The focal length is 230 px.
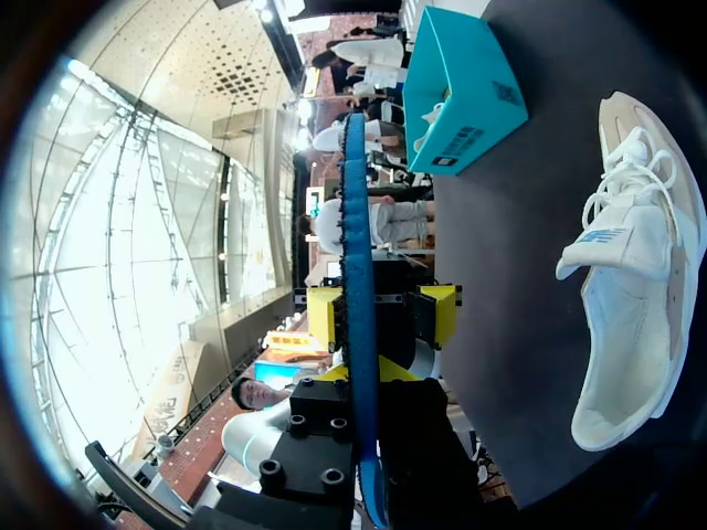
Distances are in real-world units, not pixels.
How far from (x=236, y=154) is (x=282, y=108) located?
1786mm

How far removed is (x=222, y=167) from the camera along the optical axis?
5.002m

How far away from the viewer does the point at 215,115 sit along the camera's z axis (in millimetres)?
4175

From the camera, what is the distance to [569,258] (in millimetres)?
80

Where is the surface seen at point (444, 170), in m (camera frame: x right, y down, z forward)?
(0.201, -0.272, 0.562)

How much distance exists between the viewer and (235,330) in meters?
5.274

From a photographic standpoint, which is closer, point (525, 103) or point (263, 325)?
point (525, 103)

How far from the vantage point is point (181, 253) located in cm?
387.9

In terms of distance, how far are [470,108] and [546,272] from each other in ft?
0.882

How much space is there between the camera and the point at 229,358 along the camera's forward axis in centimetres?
479.7

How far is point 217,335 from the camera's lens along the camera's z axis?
460.9 centimetres

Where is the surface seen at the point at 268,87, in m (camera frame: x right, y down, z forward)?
(-2.768, -5.058, 4.448)

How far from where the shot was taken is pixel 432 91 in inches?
21.51

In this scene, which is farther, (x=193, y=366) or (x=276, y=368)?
(x=193, y=366)

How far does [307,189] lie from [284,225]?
1.372 metres

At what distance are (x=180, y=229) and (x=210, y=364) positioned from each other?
10.384ft

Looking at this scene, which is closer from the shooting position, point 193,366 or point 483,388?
point 483,388

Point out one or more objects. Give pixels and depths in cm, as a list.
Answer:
- edge-on insole [355, 222]: 7.6 cm
